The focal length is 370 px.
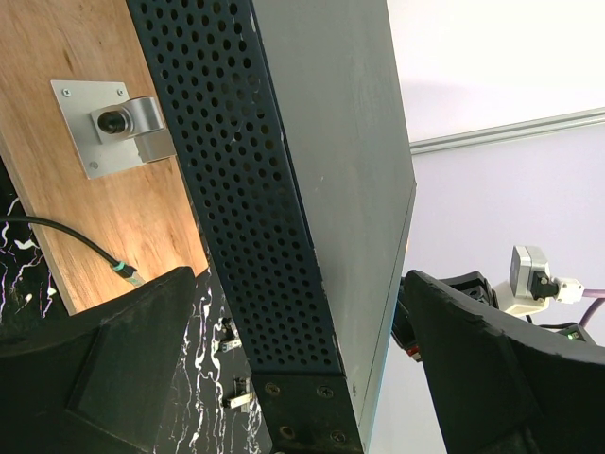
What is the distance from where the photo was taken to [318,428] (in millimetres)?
156

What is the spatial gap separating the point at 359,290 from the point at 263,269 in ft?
0.19

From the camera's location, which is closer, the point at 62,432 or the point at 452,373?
the point at 62,432

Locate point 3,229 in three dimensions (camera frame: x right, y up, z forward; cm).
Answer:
(-26.1, 0.1, 31.6)

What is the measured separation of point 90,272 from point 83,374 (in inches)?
13.73

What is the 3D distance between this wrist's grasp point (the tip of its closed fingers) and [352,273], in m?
0.03

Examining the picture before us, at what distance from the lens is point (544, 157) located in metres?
0.92

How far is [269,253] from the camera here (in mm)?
133

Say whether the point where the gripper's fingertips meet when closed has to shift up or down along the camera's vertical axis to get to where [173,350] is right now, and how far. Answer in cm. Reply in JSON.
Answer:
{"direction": "down", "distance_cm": 2.2}

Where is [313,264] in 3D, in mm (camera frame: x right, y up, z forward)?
(3, -12, 129)

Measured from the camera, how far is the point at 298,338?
143mm

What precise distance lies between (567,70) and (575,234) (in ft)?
1.25

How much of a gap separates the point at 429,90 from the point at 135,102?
0.76 metres

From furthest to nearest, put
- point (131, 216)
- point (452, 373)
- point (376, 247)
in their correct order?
point (131, 216)
point (376, 247)
point (452, 373)

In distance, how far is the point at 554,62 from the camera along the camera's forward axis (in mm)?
835

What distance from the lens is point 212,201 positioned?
0.13 meters

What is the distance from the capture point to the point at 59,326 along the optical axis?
8.2cm

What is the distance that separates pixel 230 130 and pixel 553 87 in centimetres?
101.6

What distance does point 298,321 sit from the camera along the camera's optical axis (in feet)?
0.46

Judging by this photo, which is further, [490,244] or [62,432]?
[490,244]

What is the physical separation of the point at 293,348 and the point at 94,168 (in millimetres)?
348

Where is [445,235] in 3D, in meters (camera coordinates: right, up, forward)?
(0.369, -0.014, 0.956)

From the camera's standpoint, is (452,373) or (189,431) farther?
(189,431)

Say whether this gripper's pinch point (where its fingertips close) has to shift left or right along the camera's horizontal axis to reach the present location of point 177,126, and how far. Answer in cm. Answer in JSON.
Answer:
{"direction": "left", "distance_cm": 4.2}

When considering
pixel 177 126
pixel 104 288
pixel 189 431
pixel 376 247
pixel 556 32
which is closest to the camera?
pixel 177 126

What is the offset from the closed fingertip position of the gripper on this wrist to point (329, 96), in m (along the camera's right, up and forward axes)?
(0.013, 0.080, 0.017)

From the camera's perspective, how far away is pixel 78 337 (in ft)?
0.25
